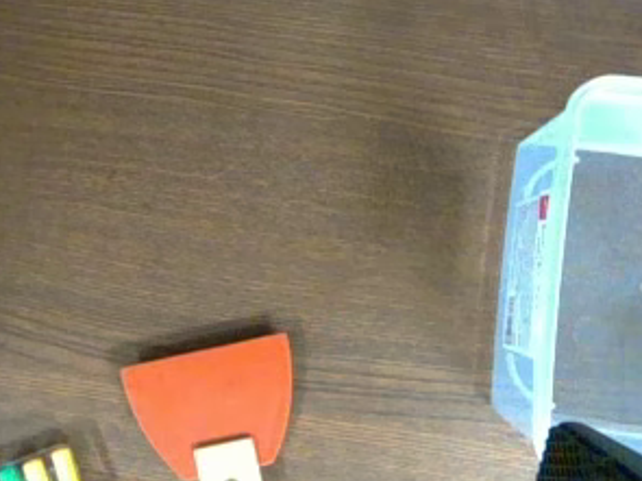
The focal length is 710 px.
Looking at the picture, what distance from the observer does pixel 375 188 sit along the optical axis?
43.3 centimetres

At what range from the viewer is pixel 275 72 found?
432mm

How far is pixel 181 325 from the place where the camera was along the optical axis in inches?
16.47

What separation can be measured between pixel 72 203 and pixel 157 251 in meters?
0.061

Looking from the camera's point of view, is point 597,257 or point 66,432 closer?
point 66,432

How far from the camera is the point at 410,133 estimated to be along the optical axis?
43.7cm

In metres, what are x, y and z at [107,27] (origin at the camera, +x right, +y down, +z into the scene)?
(-0.134, -0.134, 0.425)

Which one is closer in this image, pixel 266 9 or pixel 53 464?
pixel 53 464

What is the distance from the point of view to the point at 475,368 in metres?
0.432

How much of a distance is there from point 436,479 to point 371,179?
0.178 m

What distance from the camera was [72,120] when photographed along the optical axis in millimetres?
420

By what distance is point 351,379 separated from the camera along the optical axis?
425 mm

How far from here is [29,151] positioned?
1.366 feet

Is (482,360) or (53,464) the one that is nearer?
(53,464)

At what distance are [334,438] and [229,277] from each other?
112mm

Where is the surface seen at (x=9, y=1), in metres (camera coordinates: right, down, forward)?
(-0.198, -0.153, 0.421)

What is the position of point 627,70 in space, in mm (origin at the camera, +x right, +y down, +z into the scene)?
(180, -102, 451)

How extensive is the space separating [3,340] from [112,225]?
0.097m

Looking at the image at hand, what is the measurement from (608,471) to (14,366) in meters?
0.391

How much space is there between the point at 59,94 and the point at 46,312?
0.135 meters

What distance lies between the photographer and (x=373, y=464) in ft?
1.390
